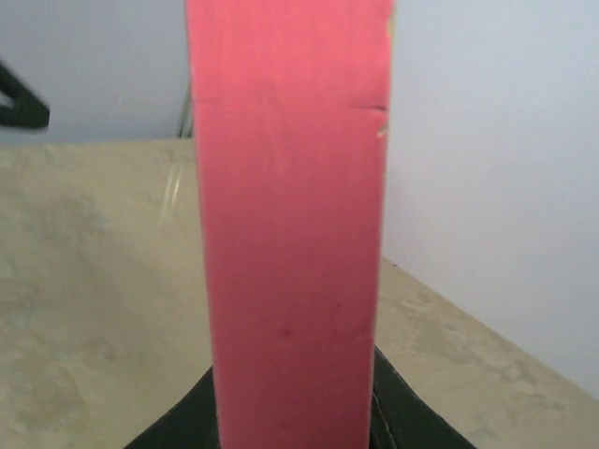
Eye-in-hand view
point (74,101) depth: 619 mm.
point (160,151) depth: 713 mm.
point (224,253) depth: 52 mm.
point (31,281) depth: 356 mm.
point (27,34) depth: 518 mm.
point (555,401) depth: 509 mm.
